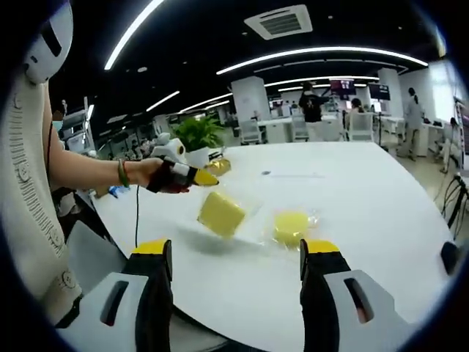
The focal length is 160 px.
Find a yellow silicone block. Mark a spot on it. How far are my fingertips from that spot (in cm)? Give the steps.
Where the fingertips would meet: at (248, 237), depth ≈ 12.8 cm
Yellow silicone block: at (220, 214), depth ≈ 30.3 cm
Ahead = object depth − fingertip depth = 30.3 − 12.8 = 17.5 cm
Right of the fingertips ≈ -4.1 cm
Down from the fingertips ≈ 2.6 cm
Straight-line distance = √(ahead² + right² + down²) = √(17.5² + (-4.1)² + 2.6²) = 18.2 cm
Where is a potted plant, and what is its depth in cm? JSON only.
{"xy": [198, 135], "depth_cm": 84.2}
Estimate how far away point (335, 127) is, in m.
2.54
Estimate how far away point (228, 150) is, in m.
1.32
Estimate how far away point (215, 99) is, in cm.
515.5
